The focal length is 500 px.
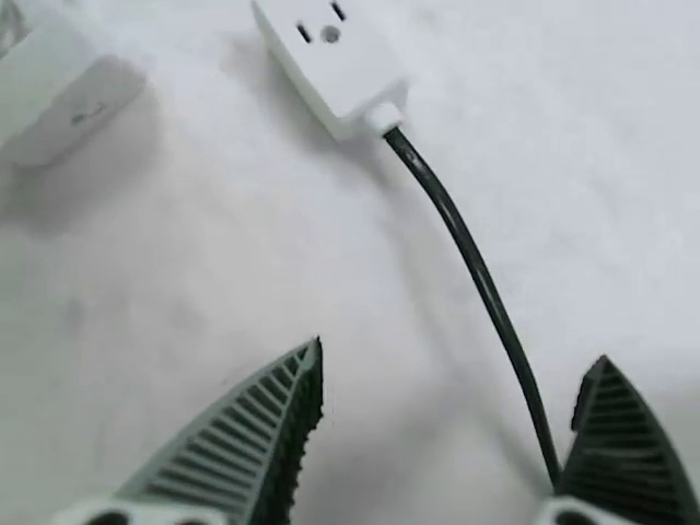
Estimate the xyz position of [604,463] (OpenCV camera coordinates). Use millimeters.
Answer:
(47, 37, 88)

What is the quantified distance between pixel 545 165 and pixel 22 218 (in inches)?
6.16

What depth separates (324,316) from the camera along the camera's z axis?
0.146 metres

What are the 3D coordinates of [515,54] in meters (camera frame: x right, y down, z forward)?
(0.052, -0.059, 0.146)

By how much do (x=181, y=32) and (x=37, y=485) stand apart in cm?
14.3

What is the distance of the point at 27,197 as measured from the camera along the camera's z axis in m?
0.150

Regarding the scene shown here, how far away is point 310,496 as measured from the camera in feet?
0.483

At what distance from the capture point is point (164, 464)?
8.8 cm

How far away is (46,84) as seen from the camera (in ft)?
0.484

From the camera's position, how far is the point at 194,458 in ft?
0.294

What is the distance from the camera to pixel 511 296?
146 mm

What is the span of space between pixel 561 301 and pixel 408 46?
8.7 cm

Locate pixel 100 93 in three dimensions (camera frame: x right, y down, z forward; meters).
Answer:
(-0.070, -0.048, 0.147)

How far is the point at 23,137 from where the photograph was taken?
0.489ft

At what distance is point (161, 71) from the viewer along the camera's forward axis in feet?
0.480

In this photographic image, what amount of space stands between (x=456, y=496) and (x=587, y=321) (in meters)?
0.064

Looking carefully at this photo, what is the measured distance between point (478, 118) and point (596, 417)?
0.088 m

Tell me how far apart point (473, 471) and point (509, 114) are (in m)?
0.105
